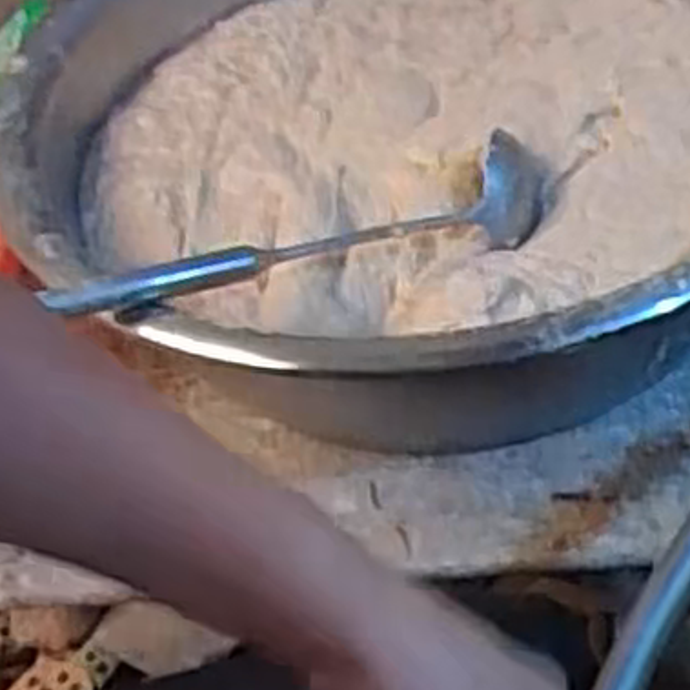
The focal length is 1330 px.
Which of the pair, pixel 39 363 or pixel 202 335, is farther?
pixel 202 335

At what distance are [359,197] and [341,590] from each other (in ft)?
1.722

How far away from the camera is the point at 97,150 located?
1.034m

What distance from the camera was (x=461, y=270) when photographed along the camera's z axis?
0.847m

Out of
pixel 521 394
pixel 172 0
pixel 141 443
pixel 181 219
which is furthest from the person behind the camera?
pixel 172 0

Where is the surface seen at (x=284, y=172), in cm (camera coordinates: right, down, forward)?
(-4.3, -12.4, 95.4)

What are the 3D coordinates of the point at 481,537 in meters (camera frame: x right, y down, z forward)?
(0.084, 0.119, 0.826)

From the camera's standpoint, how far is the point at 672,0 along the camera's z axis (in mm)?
1049

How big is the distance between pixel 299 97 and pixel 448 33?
0.139 meters

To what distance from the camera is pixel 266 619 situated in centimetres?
46.2

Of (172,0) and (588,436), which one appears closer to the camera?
(588,436)

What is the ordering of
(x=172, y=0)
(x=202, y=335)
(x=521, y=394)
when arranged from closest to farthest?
(x=202, y=335)
(x=521, y=394)
(x=172, y=0)

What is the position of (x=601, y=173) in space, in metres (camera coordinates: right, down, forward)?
(0.176, -0.117, 0.901)

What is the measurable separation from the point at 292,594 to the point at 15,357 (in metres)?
0.123

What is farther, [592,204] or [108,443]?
[592,204]

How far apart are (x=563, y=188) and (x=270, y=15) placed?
33.5 cm

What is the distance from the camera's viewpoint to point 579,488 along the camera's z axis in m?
0.837

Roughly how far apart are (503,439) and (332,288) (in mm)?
148

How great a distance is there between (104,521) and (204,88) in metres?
0.634

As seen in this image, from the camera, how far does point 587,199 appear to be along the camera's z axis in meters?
0.886

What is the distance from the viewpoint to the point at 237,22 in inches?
42.90

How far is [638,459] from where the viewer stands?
84.7cm

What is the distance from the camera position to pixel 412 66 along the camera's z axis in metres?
1.044
